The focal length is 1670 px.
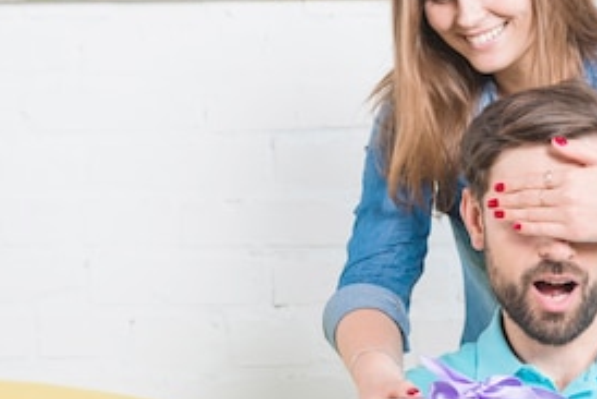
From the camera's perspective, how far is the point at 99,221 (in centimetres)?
294

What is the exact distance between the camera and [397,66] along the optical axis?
2154 mm

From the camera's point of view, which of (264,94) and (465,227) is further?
(264,94)

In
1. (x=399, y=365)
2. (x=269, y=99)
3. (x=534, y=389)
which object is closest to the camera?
(x=534, y=389)

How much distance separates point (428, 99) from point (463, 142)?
21 cm

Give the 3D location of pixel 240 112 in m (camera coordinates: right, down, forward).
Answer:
(-0.10, -0.15, 2.90)

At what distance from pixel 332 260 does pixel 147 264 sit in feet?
1.07

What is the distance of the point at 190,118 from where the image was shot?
9.59 feet

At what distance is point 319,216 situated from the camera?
2889 mm

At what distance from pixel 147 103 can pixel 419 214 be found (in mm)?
850

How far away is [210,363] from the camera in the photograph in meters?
2.94

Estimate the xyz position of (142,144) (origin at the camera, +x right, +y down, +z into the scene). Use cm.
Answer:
(-27, -9, 294)

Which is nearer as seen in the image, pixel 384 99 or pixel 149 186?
pixel 384 99

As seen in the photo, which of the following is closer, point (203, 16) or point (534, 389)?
point (534, 389)

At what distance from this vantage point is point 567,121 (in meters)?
1.83

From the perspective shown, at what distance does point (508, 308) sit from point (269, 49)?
1175 mm

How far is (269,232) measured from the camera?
290 cm

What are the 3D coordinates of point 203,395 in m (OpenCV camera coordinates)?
(-0.17, 0.35, 2.95)

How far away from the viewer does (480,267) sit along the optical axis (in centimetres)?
211

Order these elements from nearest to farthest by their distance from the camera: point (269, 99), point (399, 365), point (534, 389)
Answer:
point (534, 389) → point (399, 365) → point (269, 99)

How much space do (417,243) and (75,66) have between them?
0.92m

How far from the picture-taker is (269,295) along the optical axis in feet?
9.54

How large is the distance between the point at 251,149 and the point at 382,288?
2.54 ft
